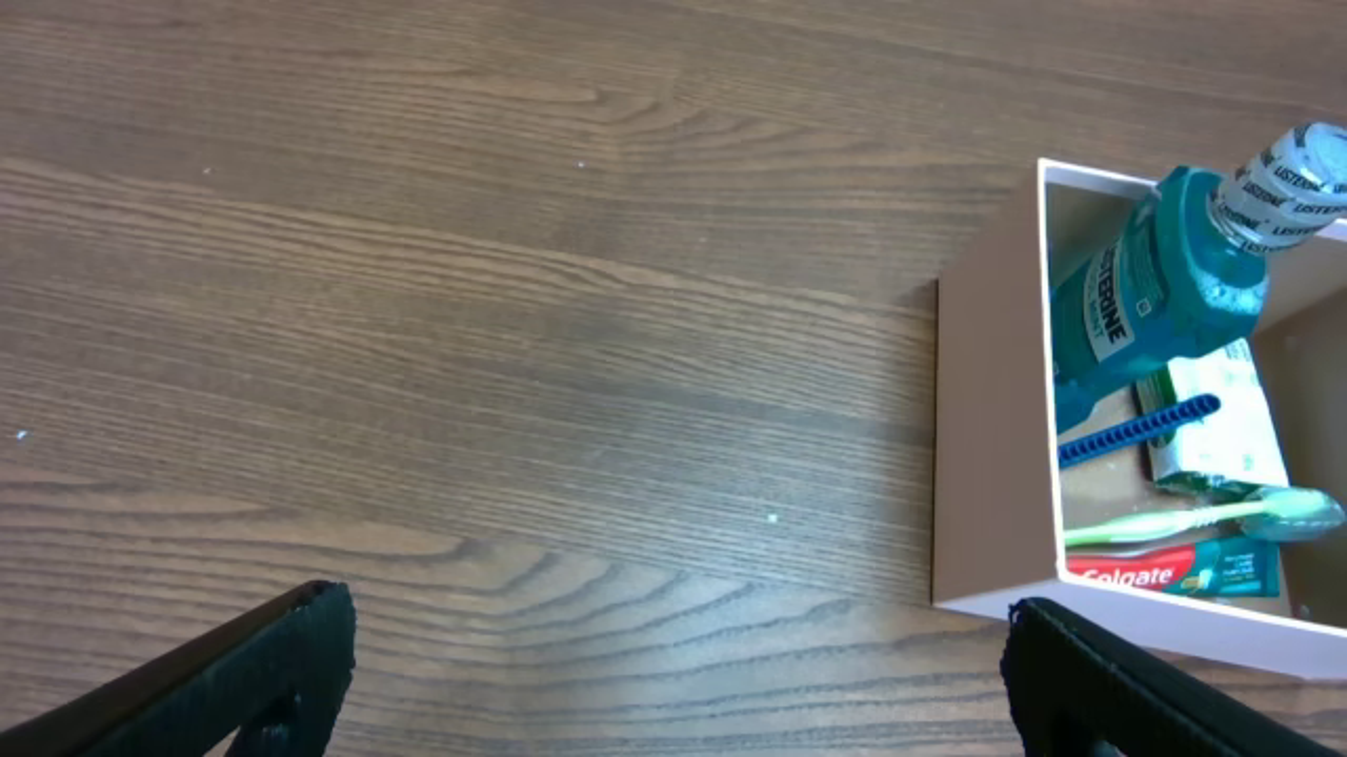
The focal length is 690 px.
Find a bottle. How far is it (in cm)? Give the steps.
Location: (1158, 301)
Edge pixels: (1133, 212), (1250, 329)
Size in pixels = sqrt((1250 - 1133)**2 + (329 - 212)**2) = 165 px
Real size ~ 6.5 cm
Depth = focal length * real size / size in pixels = 690 * 6.5 / 165 = 27.2 cm
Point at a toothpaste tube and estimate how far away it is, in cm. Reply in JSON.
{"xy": [1217, 566], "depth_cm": 32.8}
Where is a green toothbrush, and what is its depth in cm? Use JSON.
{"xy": [1289, 514], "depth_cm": 32.1}
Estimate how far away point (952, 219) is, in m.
0.413
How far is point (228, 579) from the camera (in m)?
0.298
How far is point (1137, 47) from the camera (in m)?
0.491
